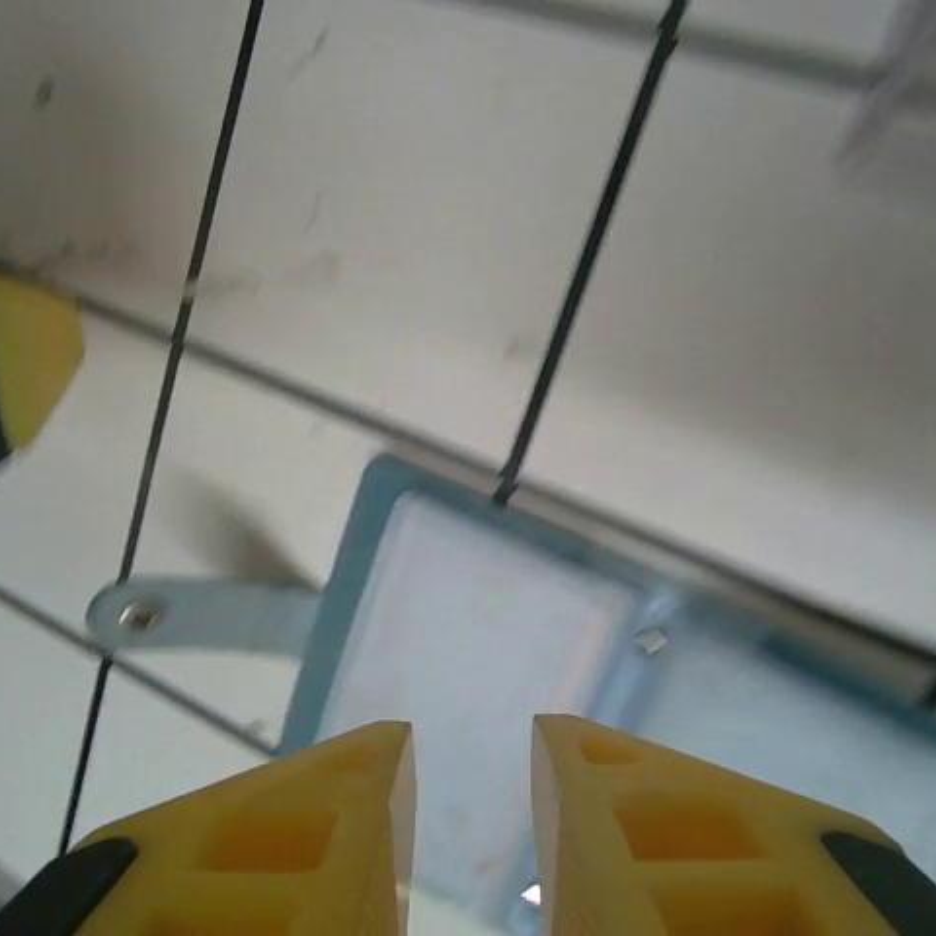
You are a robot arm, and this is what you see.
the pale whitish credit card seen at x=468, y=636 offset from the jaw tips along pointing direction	82 millimeters
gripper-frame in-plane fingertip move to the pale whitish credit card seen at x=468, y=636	right 1 millimeter, then down 46 millimeters
